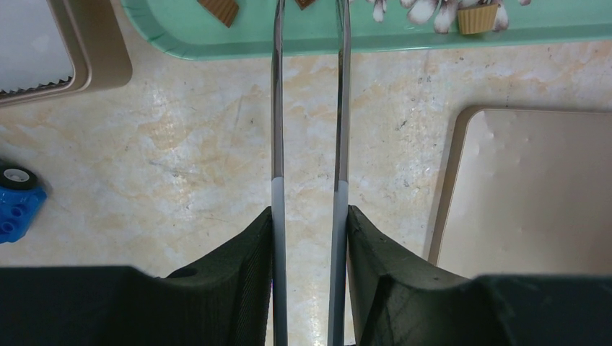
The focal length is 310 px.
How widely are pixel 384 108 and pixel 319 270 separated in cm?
16.0

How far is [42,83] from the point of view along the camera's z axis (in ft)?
0.731

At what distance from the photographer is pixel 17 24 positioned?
0.210 meters

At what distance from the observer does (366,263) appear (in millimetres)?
87

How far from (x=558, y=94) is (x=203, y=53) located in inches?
11.02

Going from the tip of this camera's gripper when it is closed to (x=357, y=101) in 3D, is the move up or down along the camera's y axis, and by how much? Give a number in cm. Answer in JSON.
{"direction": "up", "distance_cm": 7.6}

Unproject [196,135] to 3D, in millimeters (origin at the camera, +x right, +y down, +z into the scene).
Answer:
(-91, -30, 248)

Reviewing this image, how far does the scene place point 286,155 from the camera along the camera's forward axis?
0.257 meters

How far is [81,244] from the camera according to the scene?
0.274 m

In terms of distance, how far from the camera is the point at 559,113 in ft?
0.836

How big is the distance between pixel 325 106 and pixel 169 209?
6.24 inches

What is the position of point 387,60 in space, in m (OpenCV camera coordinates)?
(0.058, -0.085, 0.237)

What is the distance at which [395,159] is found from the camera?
0.263 metres

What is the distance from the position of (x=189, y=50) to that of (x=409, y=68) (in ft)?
0.535

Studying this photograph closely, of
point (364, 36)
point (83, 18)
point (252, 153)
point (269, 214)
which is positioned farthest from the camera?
point (252, 153)

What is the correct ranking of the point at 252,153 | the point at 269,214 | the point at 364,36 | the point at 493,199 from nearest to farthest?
the point at 269,214 < the point at 364,36 < the point at 252,153 < the point at 493,199

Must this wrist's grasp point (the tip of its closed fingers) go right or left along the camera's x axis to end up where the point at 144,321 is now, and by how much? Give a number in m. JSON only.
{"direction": "left", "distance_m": 0.019}

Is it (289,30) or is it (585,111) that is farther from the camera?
(585,111)

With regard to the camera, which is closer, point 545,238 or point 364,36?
point 364,36

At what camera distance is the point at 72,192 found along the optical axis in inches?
10.16

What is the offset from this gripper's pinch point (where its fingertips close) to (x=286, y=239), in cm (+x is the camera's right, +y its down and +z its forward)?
(-2.2, 4.2, 13.8)

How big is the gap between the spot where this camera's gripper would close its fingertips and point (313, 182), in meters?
0.118

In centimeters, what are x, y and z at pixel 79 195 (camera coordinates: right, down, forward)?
(-19.5, 1.9, 25.9)

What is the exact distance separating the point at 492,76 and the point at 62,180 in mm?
358

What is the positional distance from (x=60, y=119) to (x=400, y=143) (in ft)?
0.886

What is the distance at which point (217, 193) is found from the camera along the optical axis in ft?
0.870

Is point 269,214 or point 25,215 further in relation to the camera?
point 25,215
